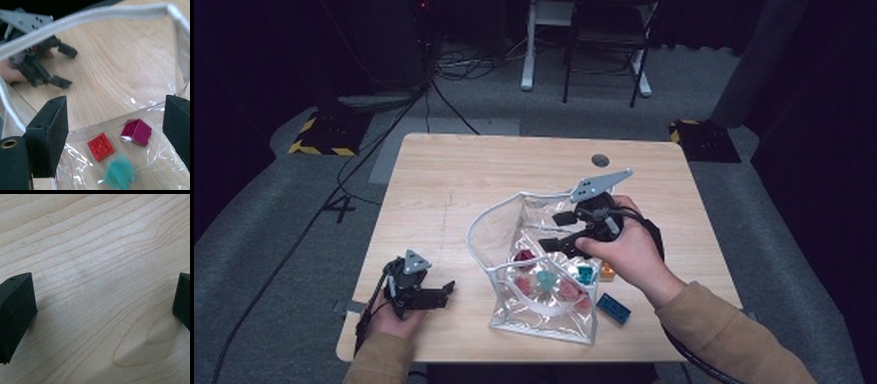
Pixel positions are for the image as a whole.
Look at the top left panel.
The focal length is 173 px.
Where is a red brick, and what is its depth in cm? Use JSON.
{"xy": [100, 146], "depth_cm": 26.4}
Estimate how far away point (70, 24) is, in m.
0.194
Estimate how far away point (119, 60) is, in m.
0.370
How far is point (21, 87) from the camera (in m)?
0.369
